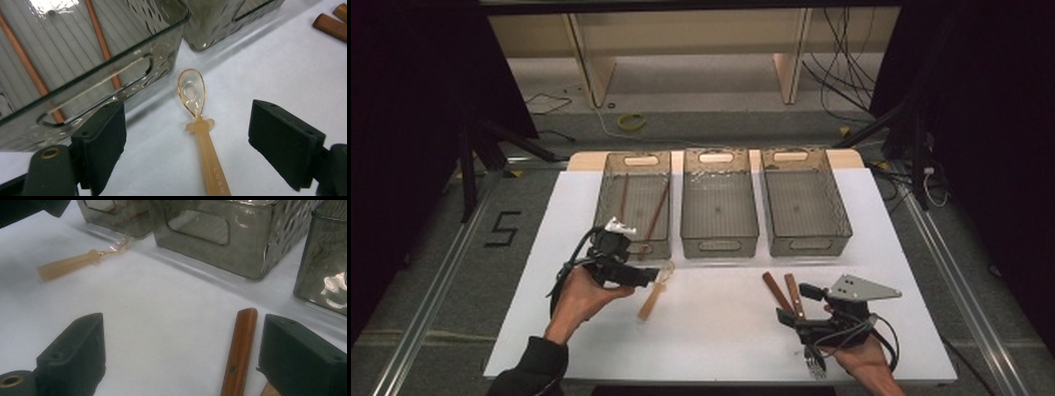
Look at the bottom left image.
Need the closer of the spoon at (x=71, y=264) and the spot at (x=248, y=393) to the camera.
The spot at (x=248, y=393) is in front.
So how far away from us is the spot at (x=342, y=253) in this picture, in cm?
That's 17.3 centimetres.
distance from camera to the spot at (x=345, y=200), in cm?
Looks like 21.5 centimetres.
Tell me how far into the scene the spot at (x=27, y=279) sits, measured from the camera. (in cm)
Estimated at 31.4 centimetres.
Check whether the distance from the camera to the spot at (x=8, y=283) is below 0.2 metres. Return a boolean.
false
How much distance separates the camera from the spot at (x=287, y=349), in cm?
Estimated at 8.2 centimetres.
